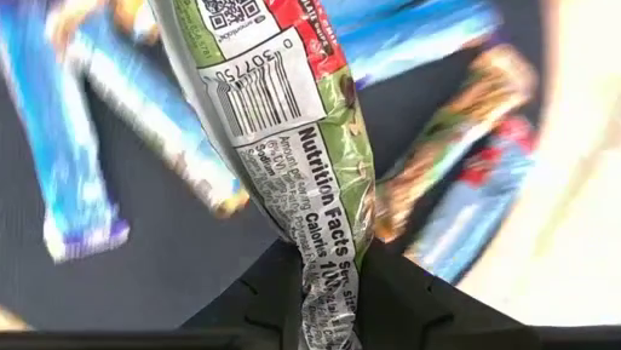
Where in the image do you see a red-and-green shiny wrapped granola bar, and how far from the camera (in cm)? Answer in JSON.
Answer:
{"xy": [272, 99], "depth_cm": 7.5}

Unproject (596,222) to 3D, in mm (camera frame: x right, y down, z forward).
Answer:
(198, 33, 278)

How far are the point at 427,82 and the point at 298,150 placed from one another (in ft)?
0.602

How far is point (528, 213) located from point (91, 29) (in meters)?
0.282

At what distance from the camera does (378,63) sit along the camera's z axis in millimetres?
219

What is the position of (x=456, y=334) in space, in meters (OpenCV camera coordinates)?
(0.021, 0.022, 0.056)

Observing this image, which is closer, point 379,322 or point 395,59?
point 379,322

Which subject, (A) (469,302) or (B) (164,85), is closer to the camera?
(A) (469,302)

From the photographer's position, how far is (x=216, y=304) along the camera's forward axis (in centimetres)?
6.4

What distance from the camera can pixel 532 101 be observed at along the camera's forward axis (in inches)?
10.18

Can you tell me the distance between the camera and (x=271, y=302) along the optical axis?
6.5cm

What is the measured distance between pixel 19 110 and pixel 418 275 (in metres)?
0.205

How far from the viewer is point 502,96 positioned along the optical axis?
0.229m

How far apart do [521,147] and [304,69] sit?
207 mm

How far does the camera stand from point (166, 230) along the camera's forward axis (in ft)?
0.726

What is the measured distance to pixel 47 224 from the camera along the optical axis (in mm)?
198

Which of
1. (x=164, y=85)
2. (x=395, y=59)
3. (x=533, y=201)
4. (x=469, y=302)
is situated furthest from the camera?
(x=533, y=201)

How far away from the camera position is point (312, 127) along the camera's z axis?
7.7cm
